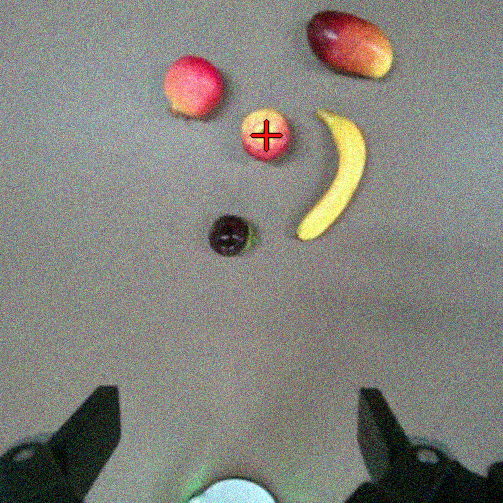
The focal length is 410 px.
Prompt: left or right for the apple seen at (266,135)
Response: Right, judging by the image.

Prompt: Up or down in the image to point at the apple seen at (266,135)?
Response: It's up.

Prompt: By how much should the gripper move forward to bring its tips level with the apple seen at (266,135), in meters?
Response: Still 0.401 m.

